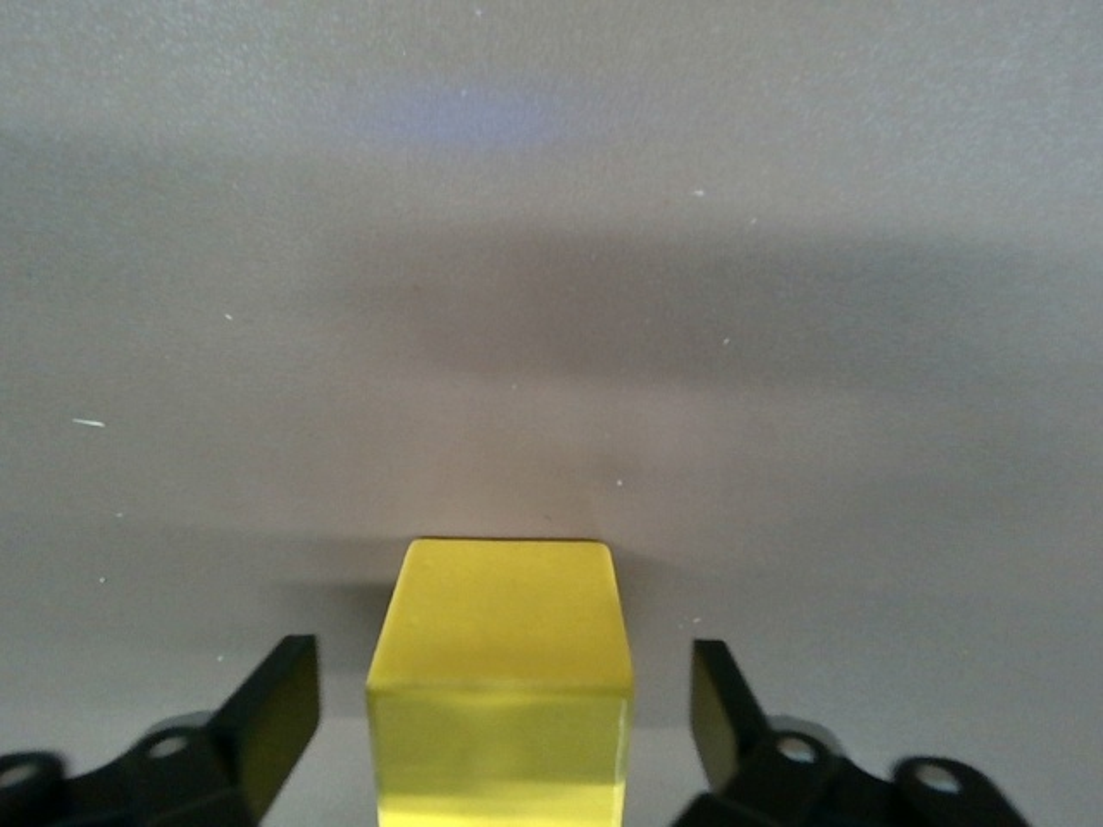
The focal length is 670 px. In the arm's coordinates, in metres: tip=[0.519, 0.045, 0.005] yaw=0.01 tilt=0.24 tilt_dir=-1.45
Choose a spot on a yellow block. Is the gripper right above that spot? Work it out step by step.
Yellow block: pixel (502, 681)
Where the gripper would land: (511, 658)
Offset right in the picture ≈ -0.001 m
Offset up in the picture ≈ 0.025 m (as if seen from straight overhead; perspective puts the point's pixel below the landing spot)
Picture right, in the arm's axes = (cos(yaw), sin(yaw)) = (cos(0.01), sin(0.01)) = (1.000, 0.010)
Picture up, in the arm's axes = (-sin(yaw), cos(yaw)) = (-0.010, 1.000)
Move = offset right * picture right + offset up * picture up = -0.001 * (1.000, 0.010) + 0.025 * (-0.010, 1.000) = (-0.001, 0.025) m
Goal = tip + move = (0.519, 0.045) + (-0.001, 0.025) = (0.518, 0.070) m
Distance to move = sqrt((-0.001)^2 + 0.025^2) = 0.025 m
Lined up (within 0.02 m)? 0.025 >= 0.02, so no
